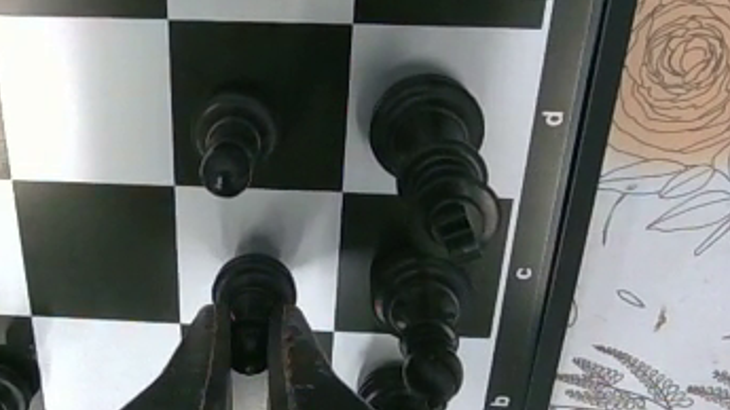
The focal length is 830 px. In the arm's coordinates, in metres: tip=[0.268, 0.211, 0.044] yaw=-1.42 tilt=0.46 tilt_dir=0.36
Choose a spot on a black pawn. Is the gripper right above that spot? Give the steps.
Black pawn: pixel (252, 286)
Spot straight below the gripper: (246, 332)
Offset right in the image: about 0.000 m
Offset up in the image: about 0.004 m
Image right, in the arm's axes = (cos(yaw), sin(yaw)) = (cos(-1.42), sin(-1.42)) = (0.150, -0.989)
Image up, in the arm's axes = (-sin(yaw), cos(yaw)) = (0.989, 0.150)
Move = offset right * image right + offset up * image up = 0.000 * (0.150, -0.989) + 0.004 * (0.989, 0.150) = (0.004, 0.001) m
Goal = tip + move = (0.268, 0.211) + (0.004, 0.001) = (0.272, 0.212) m
Distance to move = sqrt(0.004^2 + 0.001^2) = 0.004 m
Lined up (within 0.02 m)? 0.004 < 0.02, so yes
